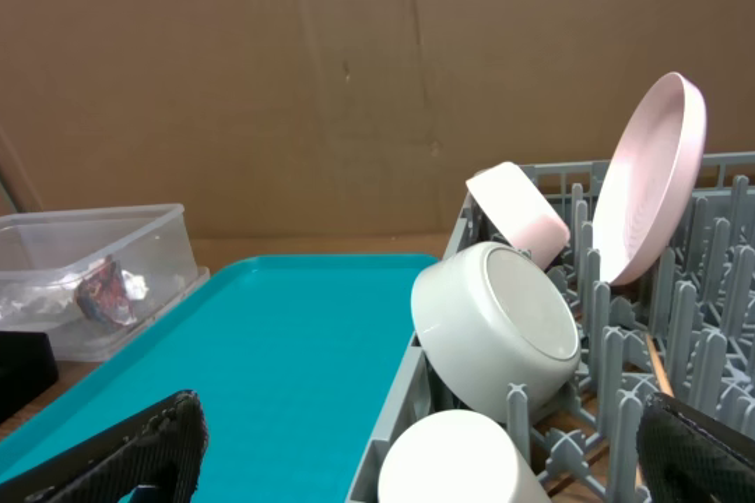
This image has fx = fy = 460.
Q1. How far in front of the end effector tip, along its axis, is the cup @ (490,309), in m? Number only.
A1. 0.143

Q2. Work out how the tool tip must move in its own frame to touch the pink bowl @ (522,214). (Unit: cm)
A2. right 8.9, down 6.8 and forward 30.9

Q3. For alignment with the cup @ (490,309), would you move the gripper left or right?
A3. right

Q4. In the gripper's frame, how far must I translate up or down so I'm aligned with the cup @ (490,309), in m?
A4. down 0.063

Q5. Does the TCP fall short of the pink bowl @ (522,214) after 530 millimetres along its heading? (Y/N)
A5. N

